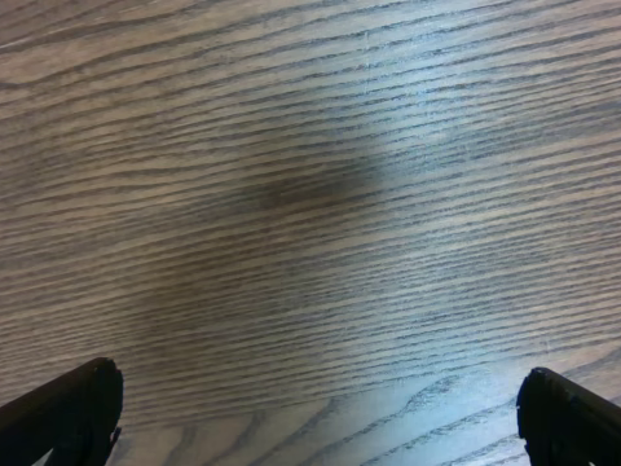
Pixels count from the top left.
Prompt: please estimate depth for the surface at 268,332
Tell me briefly.
Response: Depth: 0.169 meters.

Prompt: How far does the camera sit from the surface at 339,38? Tell me briefly.
Response: I'd estimate 0.148 meters.

Prompt: Figure out whether the surface at 93,320 or the surface at 581,420 is nearer the camera. Tell me briefly.
Response: the surface at 581,420

Prompt: please estimate depth for the surface at 573,259
Tell me briefly.
Response: About 0.154 meters.

